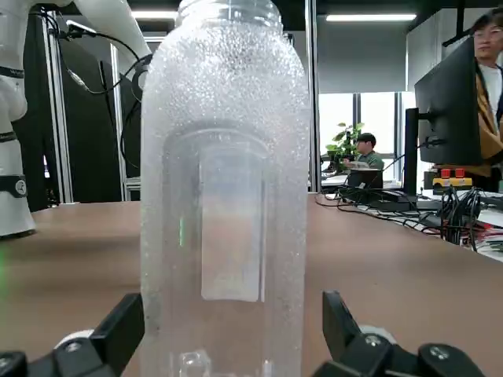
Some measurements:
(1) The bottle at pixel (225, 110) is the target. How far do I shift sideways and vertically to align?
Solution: 0.3 centimeters to the left and 9.1 centimeters up.
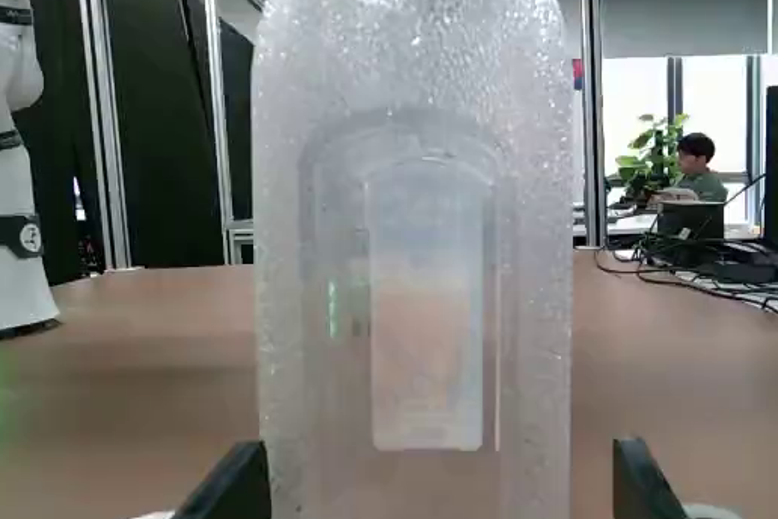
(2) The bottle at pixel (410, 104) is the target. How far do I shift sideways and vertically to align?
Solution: 0.7 centimeters to the left and 8.8 centimeters up.
